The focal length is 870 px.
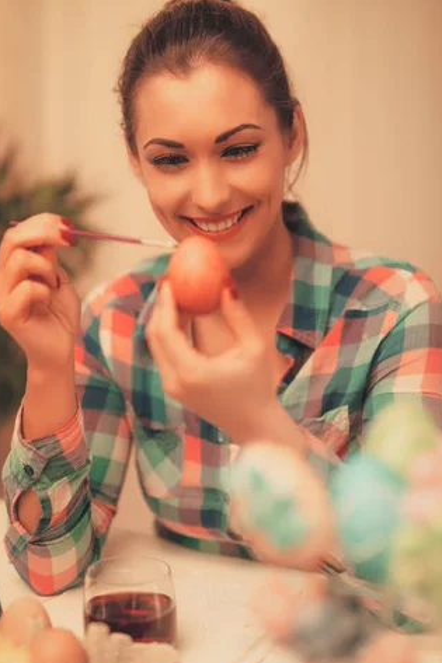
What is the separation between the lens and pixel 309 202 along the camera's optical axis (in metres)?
2.39

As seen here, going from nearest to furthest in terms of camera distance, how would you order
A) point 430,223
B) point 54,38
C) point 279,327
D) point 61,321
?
point 61,321, point 279,327, point 430,223, point 54,38

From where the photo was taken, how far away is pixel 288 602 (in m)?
0.51

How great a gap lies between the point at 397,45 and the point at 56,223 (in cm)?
149

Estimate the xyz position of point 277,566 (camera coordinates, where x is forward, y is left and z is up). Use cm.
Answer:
(112, -7, -31)

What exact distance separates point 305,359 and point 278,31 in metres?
1.34

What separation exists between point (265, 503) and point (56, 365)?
57cm

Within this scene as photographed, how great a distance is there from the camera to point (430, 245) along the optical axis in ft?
7.52

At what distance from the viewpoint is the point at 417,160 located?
226cm

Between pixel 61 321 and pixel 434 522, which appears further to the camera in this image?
pixel 61 321

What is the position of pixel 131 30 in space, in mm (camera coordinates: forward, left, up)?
(2563, 263, 882)

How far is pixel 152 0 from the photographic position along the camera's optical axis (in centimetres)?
253

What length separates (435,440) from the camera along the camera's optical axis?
1.74ft

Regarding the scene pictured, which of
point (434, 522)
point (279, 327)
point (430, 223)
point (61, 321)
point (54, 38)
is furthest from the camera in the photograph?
point (54, 38)

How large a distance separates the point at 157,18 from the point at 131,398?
21.9 inches

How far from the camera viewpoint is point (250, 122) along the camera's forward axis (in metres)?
1.12

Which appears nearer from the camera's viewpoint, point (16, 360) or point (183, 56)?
point (183, 56)

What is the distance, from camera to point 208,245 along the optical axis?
88 centimetres

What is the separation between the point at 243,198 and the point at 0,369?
1.57 metres

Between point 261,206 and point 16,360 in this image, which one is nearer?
point 261,206

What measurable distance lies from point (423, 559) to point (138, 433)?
2.90ft

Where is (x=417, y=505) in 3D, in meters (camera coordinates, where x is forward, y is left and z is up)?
(0.49, -0.11, -0.10)

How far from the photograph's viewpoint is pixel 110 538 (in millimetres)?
1265
